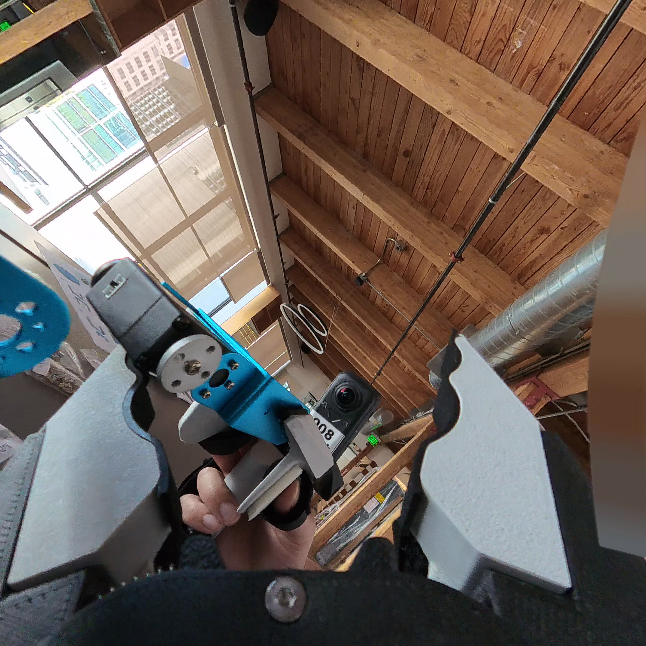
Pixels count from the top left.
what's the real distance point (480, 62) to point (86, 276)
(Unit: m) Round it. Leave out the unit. 2.6
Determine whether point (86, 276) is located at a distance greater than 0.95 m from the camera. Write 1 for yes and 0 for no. 0
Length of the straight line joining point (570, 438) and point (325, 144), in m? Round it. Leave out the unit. 4.1
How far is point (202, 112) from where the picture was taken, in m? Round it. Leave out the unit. 3.8
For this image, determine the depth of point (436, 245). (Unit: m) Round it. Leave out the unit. 3.3
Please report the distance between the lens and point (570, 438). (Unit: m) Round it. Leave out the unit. 3.8
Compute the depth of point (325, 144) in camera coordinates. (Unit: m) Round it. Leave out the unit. 3.8
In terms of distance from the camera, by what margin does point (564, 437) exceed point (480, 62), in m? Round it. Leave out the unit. 1.5
